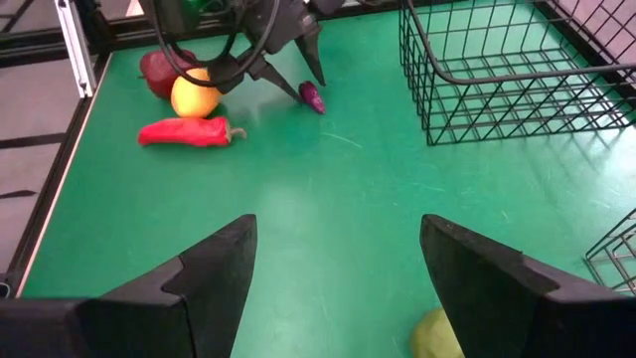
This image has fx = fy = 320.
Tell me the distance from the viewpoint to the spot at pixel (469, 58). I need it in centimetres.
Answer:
roughly 46.4 cm
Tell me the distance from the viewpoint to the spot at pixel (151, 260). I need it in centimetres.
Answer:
roughly 33.4 cm
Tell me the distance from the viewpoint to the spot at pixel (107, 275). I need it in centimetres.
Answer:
roughly 32.8 cm
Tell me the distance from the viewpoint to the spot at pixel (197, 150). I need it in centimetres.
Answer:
roughly 41.2 cm
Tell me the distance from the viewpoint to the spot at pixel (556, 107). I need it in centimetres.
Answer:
roughly 40.5 cm
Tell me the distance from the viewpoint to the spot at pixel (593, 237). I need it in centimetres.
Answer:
roughly 31.2 cm
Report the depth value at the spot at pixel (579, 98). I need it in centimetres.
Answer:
roughly 40.7 cm
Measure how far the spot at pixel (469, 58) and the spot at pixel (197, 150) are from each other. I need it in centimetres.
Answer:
roughly 40.2 cm
